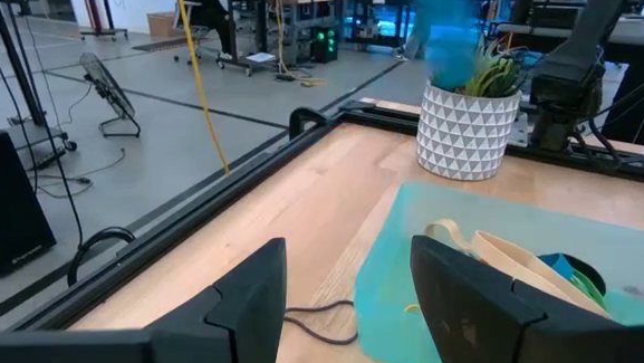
Question: From where the camera stands, is the surface at (263, 31) or the surface at (41, 158) closer?
Answer: the surface at (41, 158)

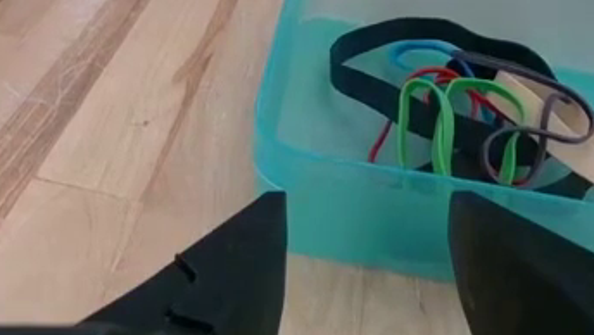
Question: From where the camera stands, is the surface at (63, 133) or the surface at (149, 275) closer?
Answer: the surface at (149, 275)

